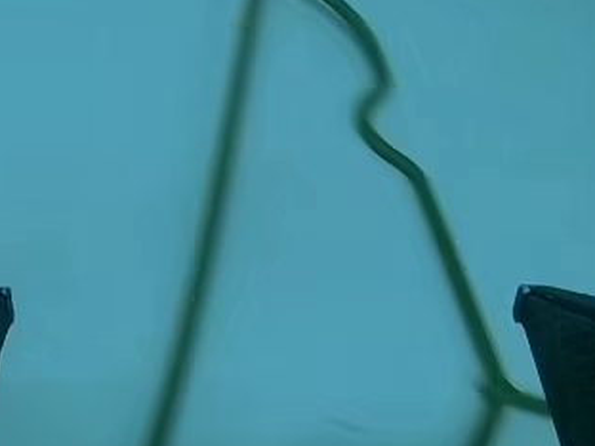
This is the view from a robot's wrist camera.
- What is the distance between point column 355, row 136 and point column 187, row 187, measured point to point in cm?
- Around 6 centimetres.
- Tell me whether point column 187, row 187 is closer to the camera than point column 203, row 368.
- no
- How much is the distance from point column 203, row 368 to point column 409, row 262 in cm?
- Best guess: 7 centimetres.
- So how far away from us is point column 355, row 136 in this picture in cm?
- Depth: 24 centimetres.
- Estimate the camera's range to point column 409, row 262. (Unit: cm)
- About 21 centimetres.
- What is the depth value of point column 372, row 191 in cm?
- Roughly 23 centimetres from the viewpoint.
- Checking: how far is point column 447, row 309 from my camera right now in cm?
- About 21 centimetres from the camera.
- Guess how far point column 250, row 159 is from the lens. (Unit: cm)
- 22 centimetres.
